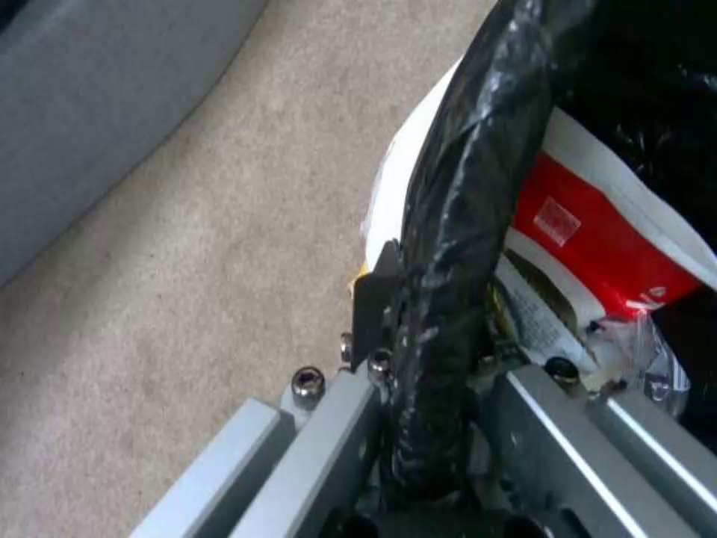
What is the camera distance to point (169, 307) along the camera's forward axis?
0.426 meters

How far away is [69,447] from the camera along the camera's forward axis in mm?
400

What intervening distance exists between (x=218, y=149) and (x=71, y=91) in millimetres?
154

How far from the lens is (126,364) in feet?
1.359

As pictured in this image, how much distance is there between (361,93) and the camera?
1.498 feet

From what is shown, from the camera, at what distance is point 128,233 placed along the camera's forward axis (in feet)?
1.505

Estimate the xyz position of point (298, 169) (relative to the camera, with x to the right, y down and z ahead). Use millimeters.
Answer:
(-70, -93, 438)

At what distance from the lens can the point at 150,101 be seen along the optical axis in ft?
1.473

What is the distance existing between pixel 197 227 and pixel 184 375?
0.133m

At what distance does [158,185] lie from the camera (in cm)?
47.0

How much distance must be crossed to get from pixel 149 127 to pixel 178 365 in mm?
235

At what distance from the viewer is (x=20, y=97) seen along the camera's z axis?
360 mm

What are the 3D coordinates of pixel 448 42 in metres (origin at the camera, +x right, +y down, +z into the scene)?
(0.116, -0.219, 0.458)

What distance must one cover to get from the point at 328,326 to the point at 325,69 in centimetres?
25.9

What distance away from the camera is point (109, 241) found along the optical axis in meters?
0.462

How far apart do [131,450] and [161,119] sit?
0.305 metres

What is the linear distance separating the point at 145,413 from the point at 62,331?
0.499 feet

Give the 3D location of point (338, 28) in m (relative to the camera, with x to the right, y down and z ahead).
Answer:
(-0.025, -0.251, 0.495)
